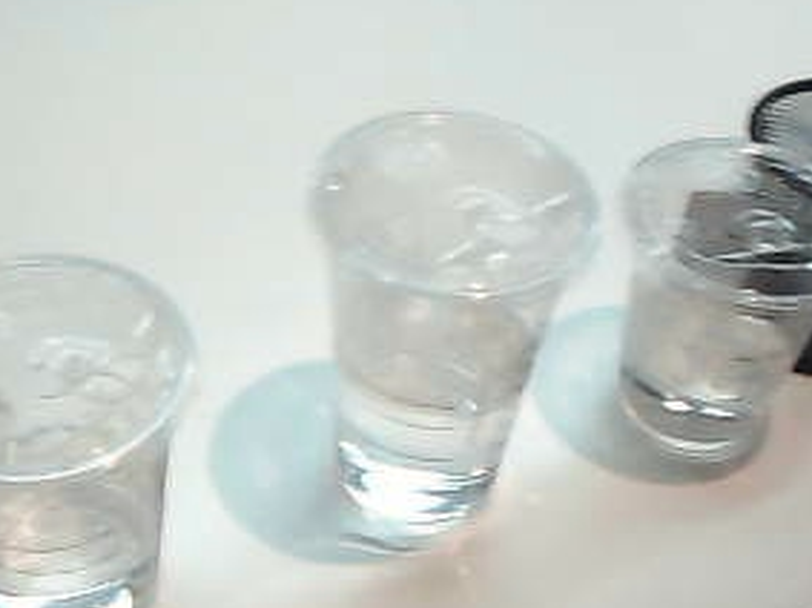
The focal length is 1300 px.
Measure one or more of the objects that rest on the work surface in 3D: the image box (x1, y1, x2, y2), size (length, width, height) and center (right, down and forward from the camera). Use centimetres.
1. clear plastic cup: [313, 112, 597, 548]; [8.8, 7.6, 15.0]; [0.9, 1.8, 47.9] cm

